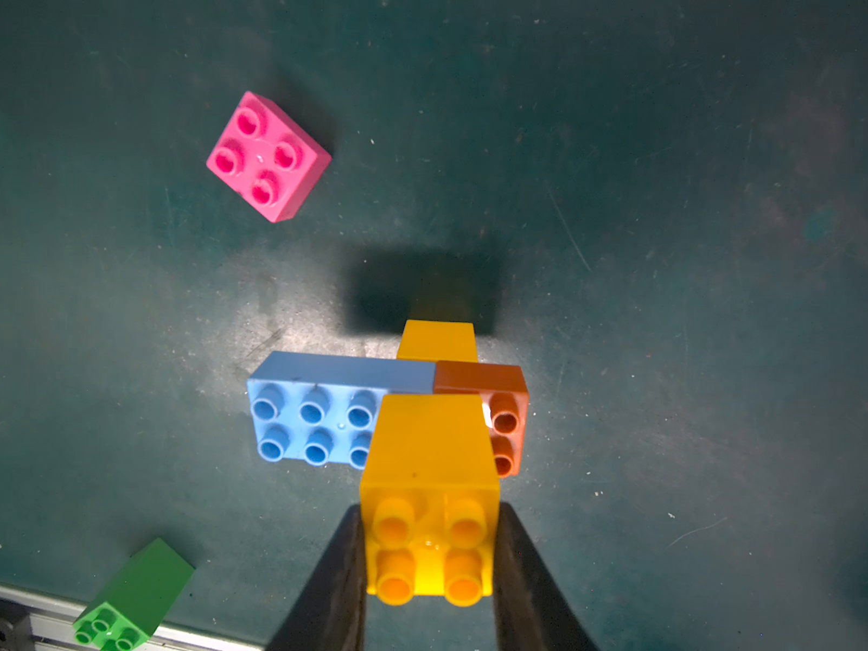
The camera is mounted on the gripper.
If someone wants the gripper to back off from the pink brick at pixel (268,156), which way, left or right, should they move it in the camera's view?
Right.

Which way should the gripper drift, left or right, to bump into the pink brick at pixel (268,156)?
Left.

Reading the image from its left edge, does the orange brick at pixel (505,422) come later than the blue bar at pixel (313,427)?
Yes.

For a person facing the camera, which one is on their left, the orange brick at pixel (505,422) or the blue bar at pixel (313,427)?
The orange brick.

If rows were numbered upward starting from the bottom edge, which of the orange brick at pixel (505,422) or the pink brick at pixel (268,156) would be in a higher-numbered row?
The pink brick.

